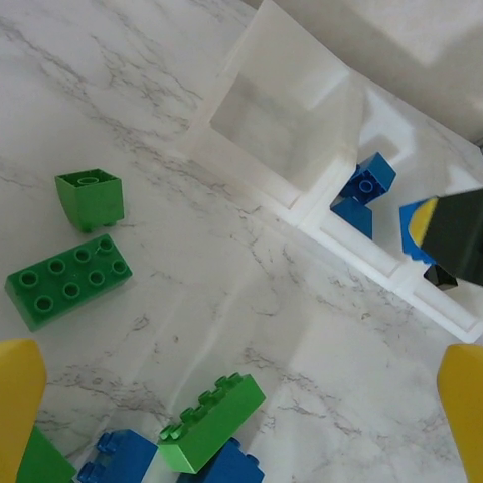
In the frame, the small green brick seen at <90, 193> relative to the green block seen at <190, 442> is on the left.
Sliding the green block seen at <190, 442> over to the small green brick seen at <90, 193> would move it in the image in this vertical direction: up.
